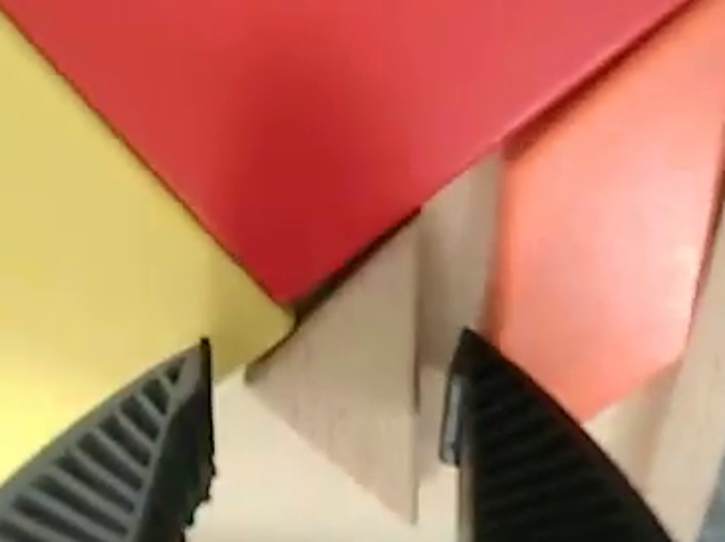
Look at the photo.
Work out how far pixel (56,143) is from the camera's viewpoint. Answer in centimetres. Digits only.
10.5
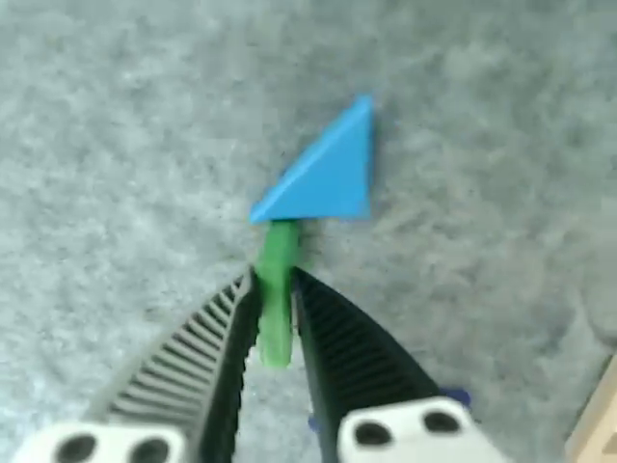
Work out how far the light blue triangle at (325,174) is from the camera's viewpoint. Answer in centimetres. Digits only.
11.6
